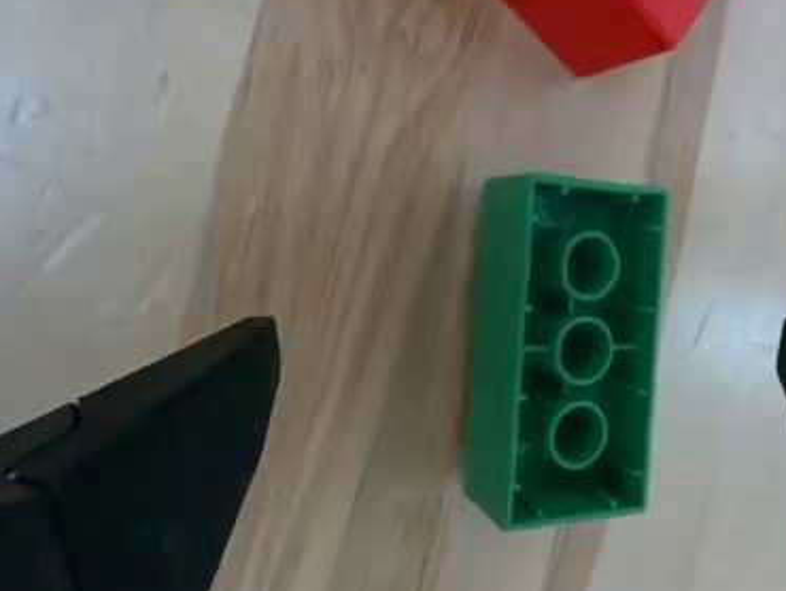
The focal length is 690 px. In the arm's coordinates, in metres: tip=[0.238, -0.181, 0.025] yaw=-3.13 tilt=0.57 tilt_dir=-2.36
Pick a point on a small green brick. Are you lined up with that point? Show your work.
Small green brick: pixel (568, 351)
Going straight down, the gripper lands at: (491, 335)
Gap right in the picture ≈ 0.017 m
Gap up in the picture ≈ -0.004 m
Picture right, in the arm's axes = (cos(yaw), sin(yaw)) = (cos(-3.13), sin(-3.13)) = (-1.000, -0.012)
Picture up, in the arm's axes = (-sin(yaw), cos(yaw)) = (0.012, -1.000)
Move = gap right × picture right + gap up × picture up = 0.017 × (-1.000, -0.012) + (-0.004) × (0.012, -1.000) = (-0.017, 0.004) m
Target = tip + move = (0.238, -0.181) + (-0.017, 0.004) = (0.221, -0.177) m
Length of the move = √((-0.017)² + 0.004²) = 0.017 m
Lined up (within 0.02 m)? 0.017 < 0.02, so yes
